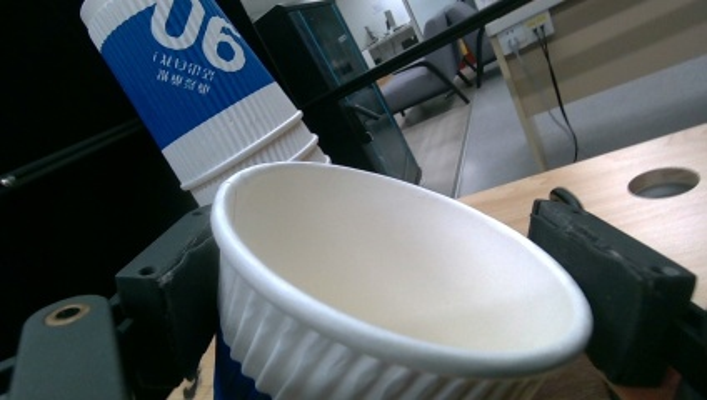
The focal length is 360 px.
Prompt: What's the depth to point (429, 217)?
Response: 98 mm.

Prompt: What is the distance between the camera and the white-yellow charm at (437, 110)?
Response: No white-yellow charm in this image.

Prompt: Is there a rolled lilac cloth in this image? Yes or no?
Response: No.

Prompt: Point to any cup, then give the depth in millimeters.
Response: (392, 282), 97 mm

